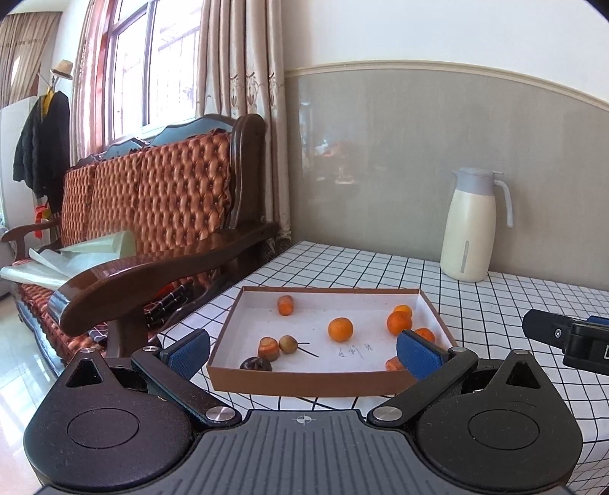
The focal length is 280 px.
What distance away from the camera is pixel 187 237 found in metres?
0.823

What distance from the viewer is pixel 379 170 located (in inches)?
30.01

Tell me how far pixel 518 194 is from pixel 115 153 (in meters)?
1.611

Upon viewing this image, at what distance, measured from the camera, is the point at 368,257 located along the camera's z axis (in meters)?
0.775

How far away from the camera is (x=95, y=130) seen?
4.505 feet

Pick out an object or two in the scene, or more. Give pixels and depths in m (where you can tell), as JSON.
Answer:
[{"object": "white floor", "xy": [22, 342]}, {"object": "stem", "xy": [308, 352], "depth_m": 0.412}, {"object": "black grid", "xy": [494, 305], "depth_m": 0.516}, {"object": "dark purple fruit", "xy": [255, 364]}]

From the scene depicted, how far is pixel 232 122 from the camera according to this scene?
31.09 inches

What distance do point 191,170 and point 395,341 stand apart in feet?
2.471

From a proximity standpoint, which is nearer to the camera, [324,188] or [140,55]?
[324,188]

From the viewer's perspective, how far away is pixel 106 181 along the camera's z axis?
42.50 inches

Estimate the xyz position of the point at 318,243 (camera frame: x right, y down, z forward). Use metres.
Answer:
(0.046, -0.065, 0.919)

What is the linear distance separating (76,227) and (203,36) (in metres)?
1.238

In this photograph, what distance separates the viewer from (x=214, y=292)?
745 mm

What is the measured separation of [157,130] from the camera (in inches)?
45.07

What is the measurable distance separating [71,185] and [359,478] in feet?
6.522

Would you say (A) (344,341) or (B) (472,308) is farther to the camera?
(B) (472,308)

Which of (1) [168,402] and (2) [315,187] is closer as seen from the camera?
(1) [168,402]

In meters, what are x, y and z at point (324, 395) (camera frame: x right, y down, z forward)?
(0.025, 0.164, 0.329)
